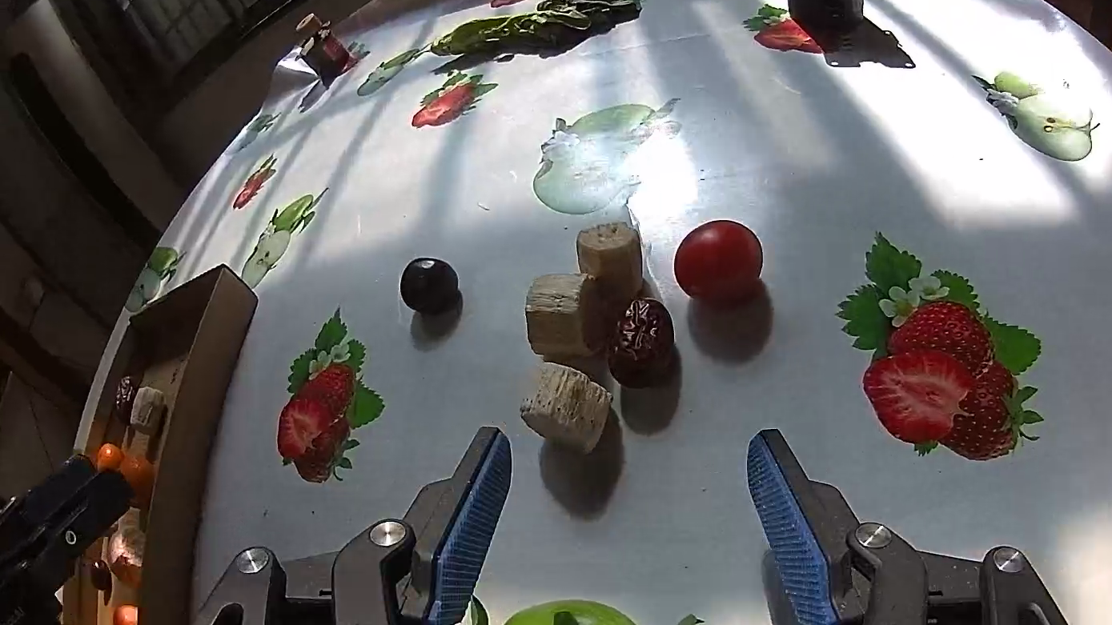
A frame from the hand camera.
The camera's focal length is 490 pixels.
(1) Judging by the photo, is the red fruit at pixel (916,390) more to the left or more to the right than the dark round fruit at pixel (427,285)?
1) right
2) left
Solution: 1
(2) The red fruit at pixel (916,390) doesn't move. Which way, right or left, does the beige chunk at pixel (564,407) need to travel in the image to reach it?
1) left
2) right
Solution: 2
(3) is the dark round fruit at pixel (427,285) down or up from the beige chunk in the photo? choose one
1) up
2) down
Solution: 1
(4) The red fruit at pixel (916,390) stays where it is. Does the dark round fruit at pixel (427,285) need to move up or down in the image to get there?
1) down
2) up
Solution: 1
